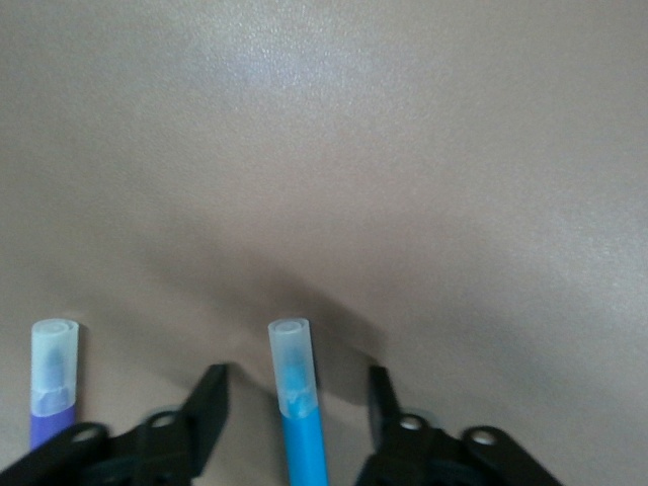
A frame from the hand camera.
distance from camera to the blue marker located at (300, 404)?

15.0 cm, roughly.

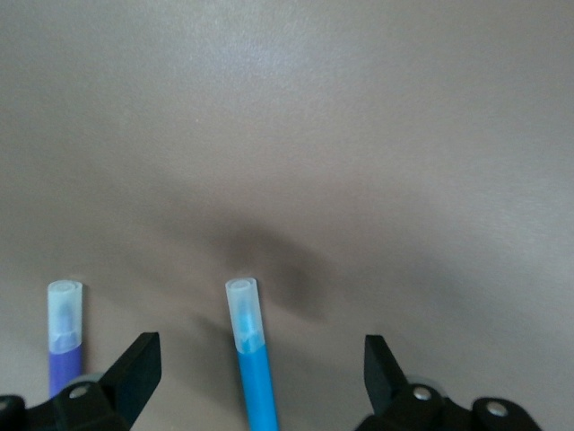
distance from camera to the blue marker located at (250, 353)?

17.6 cm, roughly.

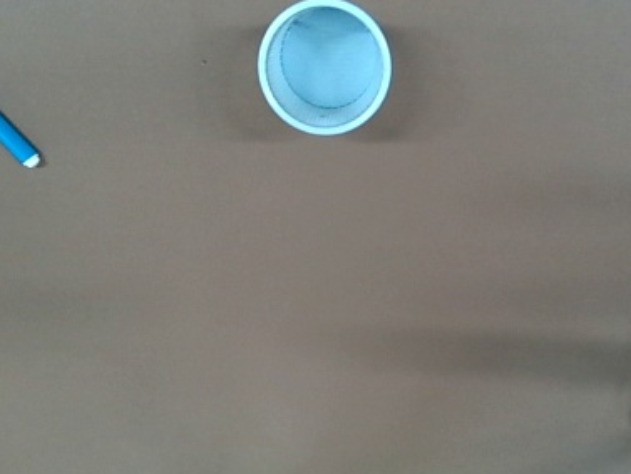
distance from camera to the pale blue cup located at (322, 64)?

53.1 cm, roughly.

